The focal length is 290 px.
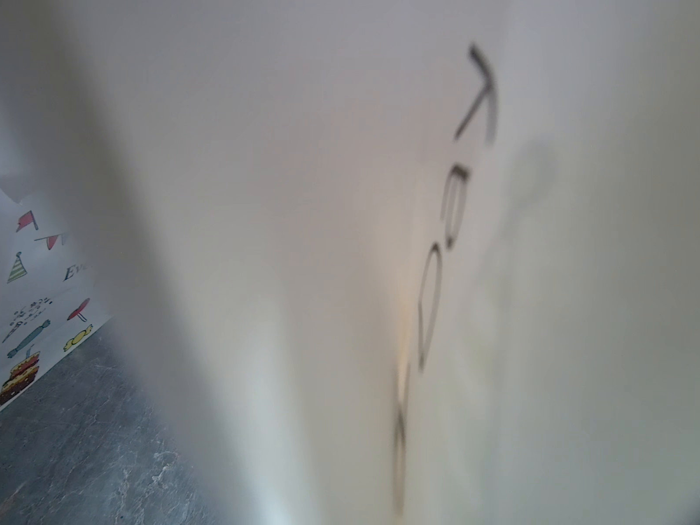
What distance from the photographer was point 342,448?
331 millimetres

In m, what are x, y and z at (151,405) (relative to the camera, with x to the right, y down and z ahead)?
(-0.273, 0.187, 0.439)

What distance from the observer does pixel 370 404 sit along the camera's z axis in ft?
0.75

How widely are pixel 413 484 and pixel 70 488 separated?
1.211 feet

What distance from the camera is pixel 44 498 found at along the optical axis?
334 millimetres

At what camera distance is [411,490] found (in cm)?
25.3

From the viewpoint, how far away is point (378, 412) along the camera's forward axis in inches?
9.06

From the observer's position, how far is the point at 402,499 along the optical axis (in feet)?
0.20

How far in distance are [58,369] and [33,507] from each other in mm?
145

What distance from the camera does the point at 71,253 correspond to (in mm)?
332

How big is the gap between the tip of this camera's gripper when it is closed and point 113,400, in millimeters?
471

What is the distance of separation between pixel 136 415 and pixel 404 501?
0.49 meters

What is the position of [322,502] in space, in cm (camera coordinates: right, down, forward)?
(-2.9, 24.9, 33.4)

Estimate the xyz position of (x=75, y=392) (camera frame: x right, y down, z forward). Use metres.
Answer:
(-0.344, 0.153, 0.407)

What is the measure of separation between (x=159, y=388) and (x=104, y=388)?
0.06 m

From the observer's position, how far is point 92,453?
0.38 meters

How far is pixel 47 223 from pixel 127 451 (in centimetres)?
27.1

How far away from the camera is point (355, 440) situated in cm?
32.9

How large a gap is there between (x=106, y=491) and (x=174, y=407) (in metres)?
0.10
